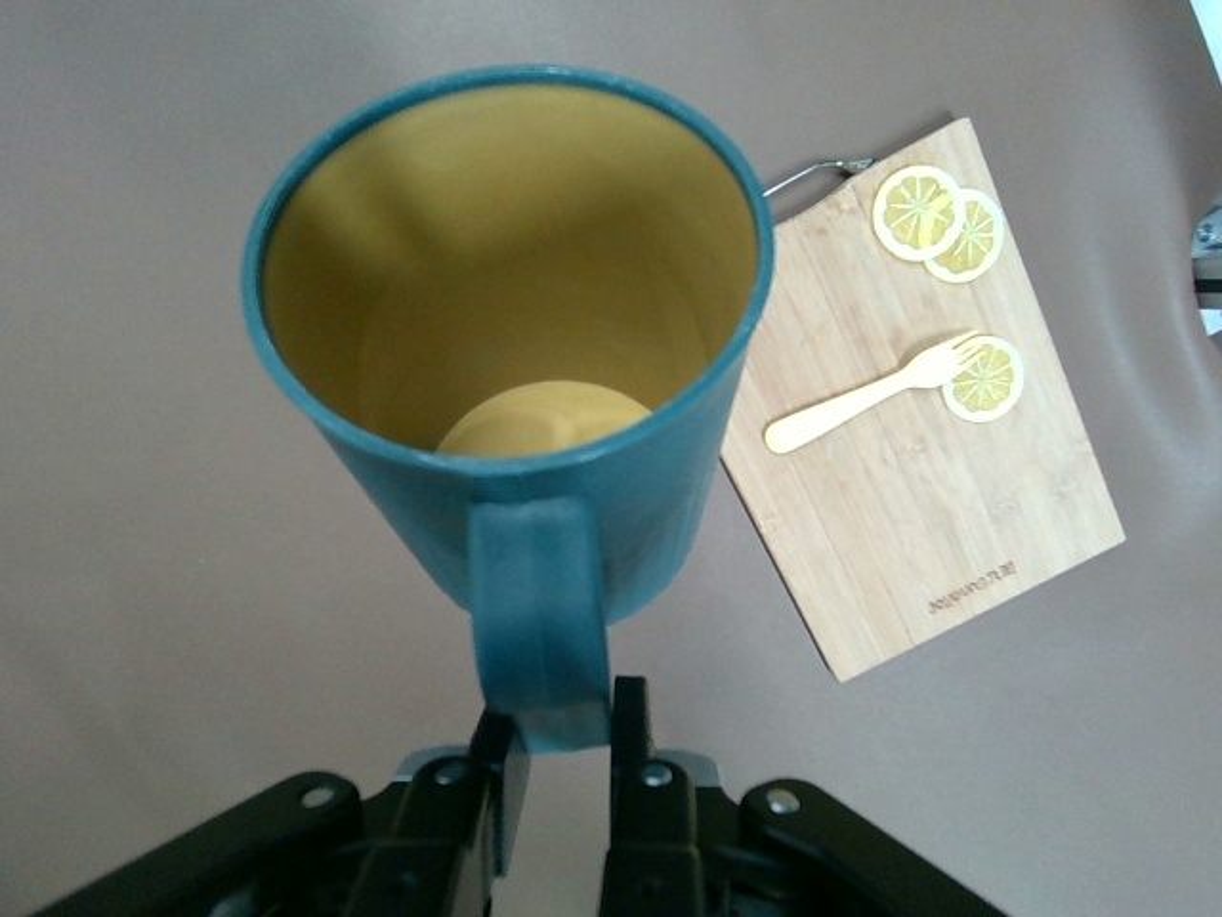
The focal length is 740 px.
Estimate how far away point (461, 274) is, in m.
0.143
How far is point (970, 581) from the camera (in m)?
0.550
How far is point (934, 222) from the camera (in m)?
0.479
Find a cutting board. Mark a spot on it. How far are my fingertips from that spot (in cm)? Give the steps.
Where the fingertips would meet: at (570, 746), depth: about 16.4 cm
Cutting board: at (955, 516), depth: about 53.7 cm
Forward = object depth - fingertip depth = 53.7 - 16.4 = 37.3 cm
Right of the fingertips: about 25.7 cm
Down from the fingertips: about -2.6 cm
Distance = sqrt(forward^2 + right^2 + down^2) = sqrt(37.3^2 + 25.7^2 + (-2.6)^2) = 45.4 cm
